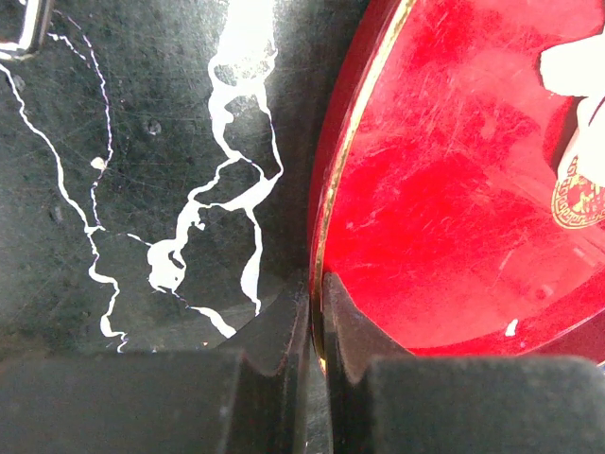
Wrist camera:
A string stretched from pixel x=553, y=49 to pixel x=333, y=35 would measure 7 cm.
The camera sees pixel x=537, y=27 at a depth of 11 cm.
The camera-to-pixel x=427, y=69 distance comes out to 11 cm.
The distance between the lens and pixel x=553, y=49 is 12 cm.
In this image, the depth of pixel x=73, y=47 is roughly 9 cm.
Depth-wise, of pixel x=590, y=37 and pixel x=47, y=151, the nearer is pixel x=47, y=151.
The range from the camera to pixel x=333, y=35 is 10 cm.
